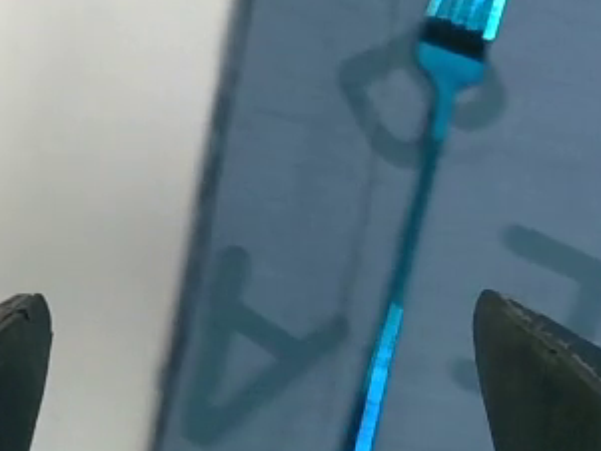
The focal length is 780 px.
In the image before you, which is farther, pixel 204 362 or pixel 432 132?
pixel 432 132

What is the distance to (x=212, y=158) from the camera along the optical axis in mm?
248

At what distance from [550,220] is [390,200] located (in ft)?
0.184

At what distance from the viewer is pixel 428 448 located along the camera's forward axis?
0.819 feet

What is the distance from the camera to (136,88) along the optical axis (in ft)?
0.804

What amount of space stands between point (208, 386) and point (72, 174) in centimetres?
7.7

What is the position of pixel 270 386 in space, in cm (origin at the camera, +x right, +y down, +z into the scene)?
(-0.9, 4.9, 24.1)

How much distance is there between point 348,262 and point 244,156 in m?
0.047

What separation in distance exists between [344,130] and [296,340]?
7.0 centimetres

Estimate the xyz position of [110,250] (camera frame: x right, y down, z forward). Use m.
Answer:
(-0.059, 0.008, 0.238)

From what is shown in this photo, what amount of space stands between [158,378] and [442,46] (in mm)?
143

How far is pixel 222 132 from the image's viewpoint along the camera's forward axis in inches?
9.82

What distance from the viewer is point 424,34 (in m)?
0.265

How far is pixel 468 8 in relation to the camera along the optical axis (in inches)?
10.50

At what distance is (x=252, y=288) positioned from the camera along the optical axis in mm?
244

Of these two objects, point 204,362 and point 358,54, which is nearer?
point 204,362

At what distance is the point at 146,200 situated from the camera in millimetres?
242

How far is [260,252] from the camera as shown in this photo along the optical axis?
0.245 metres

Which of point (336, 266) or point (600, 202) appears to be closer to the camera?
point (336, 266)

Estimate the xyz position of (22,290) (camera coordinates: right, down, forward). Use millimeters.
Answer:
(-84, 20, 231)

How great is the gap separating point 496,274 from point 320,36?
97 millimetres
